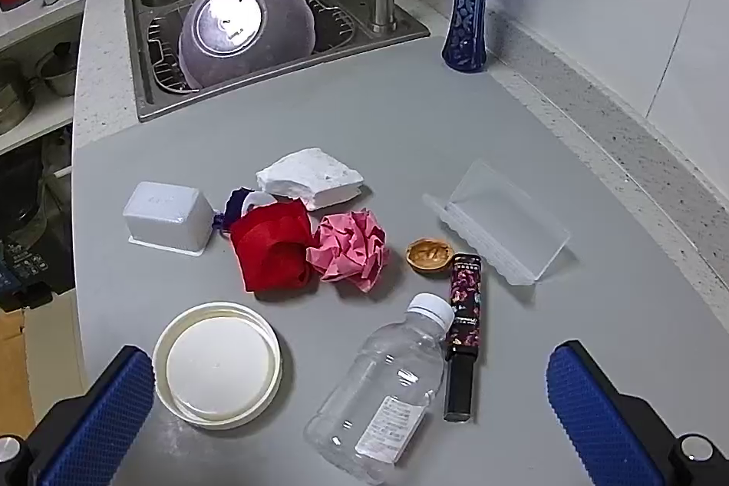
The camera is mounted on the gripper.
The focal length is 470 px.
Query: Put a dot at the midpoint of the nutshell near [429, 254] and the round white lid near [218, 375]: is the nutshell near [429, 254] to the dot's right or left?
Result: Right
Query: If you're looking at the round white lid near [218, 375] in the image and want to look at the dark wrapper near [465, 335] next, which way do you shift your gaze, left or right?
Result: Right
